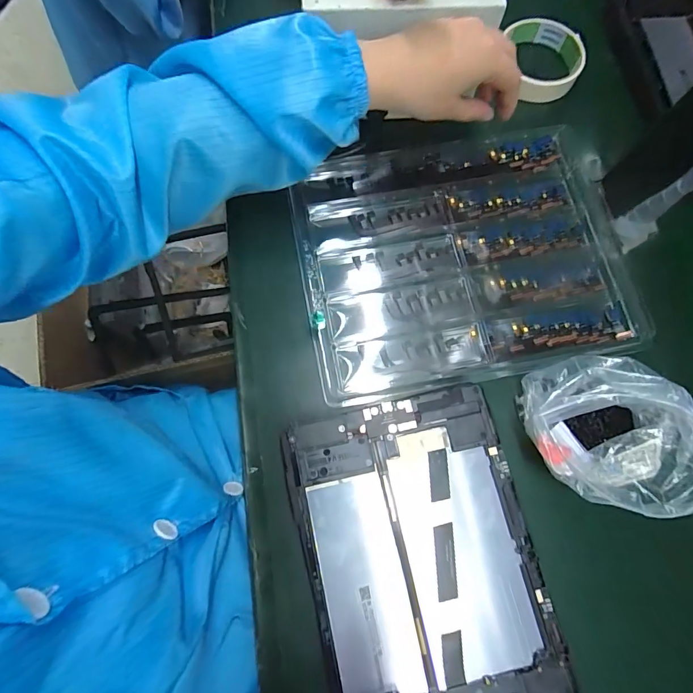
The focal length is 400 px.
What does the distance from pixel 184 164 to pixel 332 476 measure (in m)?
0.240

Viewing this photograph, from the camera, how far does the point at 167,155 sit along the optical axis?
0.262m

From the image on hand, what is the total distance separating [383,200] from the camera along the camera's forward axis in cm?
36.6

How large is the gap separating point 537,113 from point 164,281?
0.631 meters

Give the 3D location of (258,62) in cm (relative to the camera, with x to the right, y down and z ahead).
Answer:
(-5.6, -18.2, 25.7)

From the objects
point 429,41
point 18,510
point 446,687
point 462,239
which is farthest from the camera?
point 462,239

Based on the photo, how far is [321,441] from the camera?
0.947 feet

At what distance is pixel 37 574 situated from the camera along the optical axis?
0.692ft

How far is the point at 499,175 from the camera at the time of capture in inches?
14.82

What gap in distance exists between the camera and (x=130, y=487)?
28.7 centimetres

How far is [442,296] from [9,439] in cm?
30.9

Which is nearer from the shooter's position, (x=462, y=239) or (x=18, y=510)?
(x=18, y=510)

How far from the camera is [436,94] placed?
296mm

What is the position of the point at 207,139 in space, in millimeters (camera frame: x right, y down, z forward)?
(-93, -139, 269)

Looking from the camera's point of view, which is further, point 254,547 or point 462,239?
point 462,239

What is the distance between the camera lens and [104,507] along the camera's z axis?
0.260 metres

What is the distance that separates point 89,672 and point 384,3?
0.471 meters

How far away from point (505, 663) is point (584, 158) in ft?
1.390

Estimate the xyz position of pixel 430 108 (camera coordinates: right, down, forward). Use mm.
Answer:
(64, -181, 306)

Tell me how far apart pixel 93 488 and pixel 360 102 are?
0.316 meters

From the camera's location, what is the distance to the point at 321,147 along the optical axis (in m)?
0.306

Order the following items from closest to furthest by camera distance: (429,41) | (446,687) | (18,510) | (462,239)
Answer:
(18,510) → (446,687) → (429,41) → (462,239)
